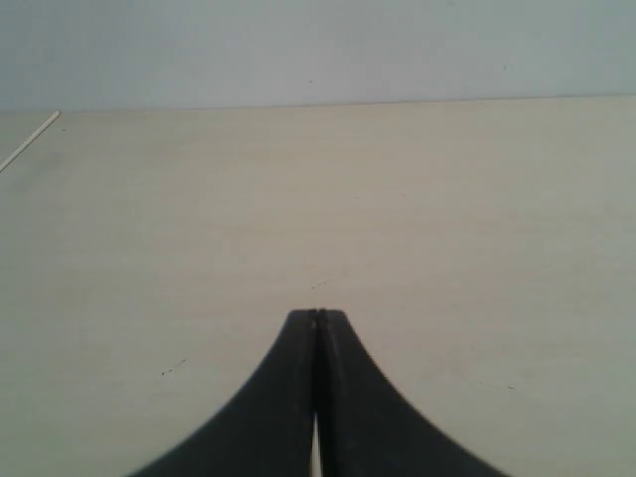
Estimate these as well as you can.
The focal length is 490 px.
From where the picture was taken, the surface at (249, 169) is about 0.535 meters away.
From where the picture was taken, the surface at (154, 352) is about 0.336 meters away.
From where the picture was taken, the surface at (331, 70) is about 0.628 meters away.
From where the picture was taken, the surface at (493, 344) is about 0.327 meters away.
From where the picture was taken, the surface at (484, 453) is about 0.267 meters away.
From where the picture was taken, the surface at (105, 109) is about 0.680 meters away.
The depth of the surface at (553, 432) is 0.275 meters.
